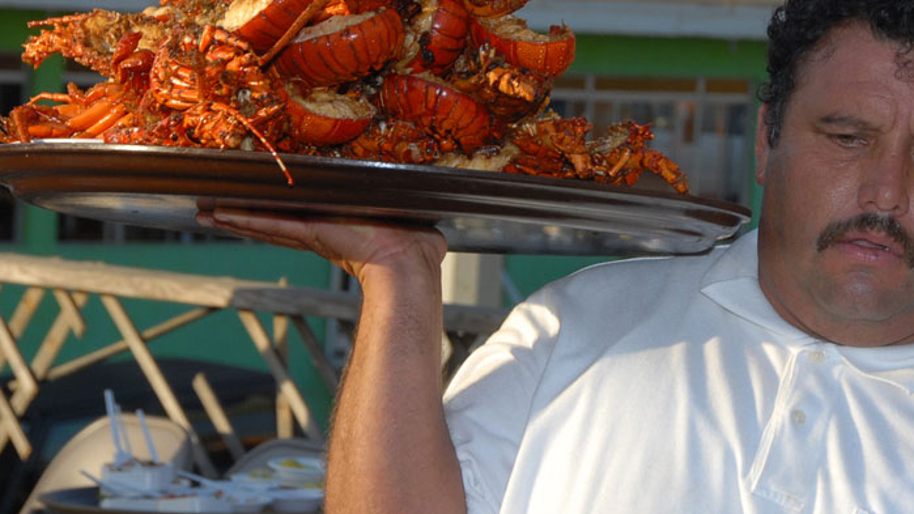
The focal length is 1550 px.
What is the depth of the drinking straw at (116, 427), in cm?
466.8
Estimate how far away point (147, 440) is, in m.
4.717
